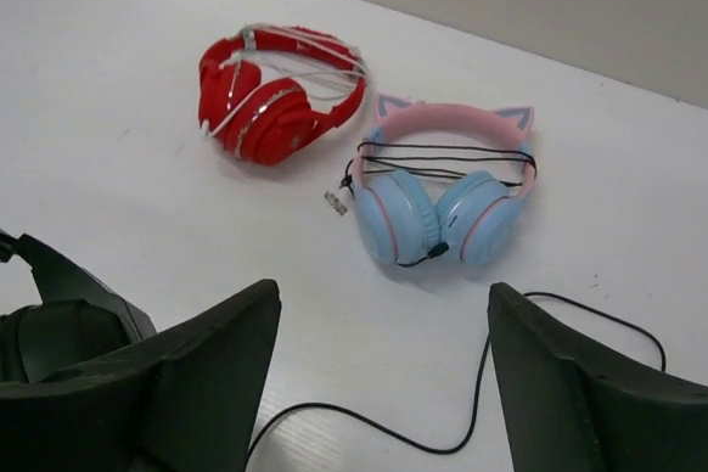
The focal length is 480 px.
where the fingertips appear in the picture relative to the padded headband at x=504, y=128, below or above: below
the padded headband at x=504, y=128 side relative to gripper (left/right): right
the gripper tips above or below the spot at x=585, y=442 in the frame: above
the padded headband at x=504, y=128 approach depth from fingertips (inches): 12.5
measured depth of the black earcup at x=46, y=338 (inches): 6.1
